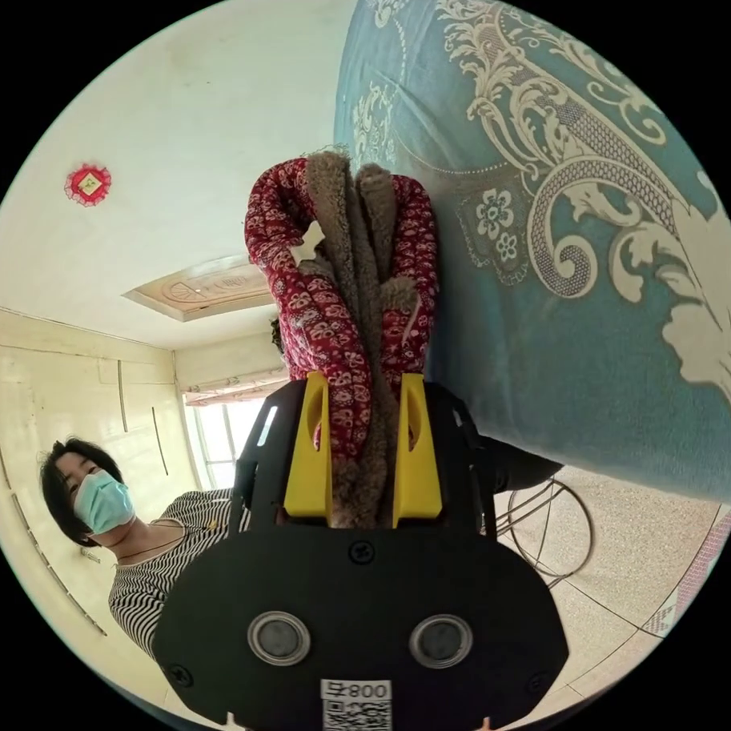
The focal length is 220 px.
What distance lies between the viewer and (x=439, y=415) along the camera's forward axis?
8.8 cm

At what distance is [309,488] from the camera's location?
62mm

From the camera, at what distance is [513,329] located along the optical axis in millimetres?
116

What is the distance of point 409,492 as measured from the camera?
6.2cm

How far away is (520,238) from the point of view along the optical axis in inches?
3.83

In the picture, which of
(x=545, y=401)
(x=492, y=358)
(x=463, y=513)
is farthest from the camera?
(x=492, y=358)

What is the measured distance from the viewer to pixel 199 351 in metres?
2.759

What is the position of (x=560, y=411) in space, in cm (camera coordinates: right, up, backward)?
(10.0, -2.2, -8.8)

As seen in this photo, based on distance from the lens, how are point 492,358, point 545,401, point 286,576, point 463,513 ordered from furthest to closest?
point 492,358 → point 545,401 → point 463,513 → point 286,576

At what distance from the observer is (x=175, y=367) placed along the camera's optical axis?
2.729 metres

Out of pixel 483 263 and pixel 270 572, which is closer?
pixel 270 572

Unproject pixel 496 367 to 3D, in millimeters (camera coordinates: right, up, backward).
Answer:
(86, 0, -133)

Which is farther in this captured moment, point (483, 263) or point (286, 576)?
point (483, 263)

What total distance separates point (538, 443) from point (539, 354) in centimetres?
5.2

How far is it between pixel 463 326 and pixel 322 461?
141 millimetres

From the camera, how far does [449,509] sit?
5.7 centimetres

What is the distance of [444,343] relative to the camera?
184mm

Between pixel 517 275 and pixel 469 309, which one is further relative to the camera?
pixel 469 309

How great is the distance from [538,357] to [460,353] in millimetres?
69

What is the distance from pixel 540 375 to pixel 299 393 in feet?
0.405

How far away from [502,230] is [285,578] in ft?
0.593

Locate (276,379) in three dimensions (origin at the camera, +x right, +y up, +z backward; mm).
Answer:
(-1164, -177, -2799)

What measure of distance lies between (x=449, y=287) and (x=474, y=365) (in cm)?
6.7
